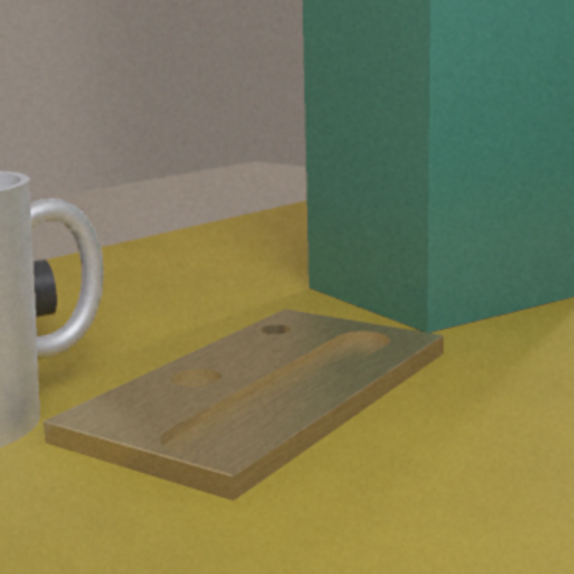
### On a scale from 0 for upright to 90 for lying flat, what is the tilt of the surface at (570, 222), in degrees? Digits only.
0

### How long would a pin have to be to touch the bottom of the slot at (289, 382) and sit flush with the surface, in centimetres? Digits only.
0.5

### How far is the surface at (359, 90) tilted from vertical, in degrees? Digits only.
0

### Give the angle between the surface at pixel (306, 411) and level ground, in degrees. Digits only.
0

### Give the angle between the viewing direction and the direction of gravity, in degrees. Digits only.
74

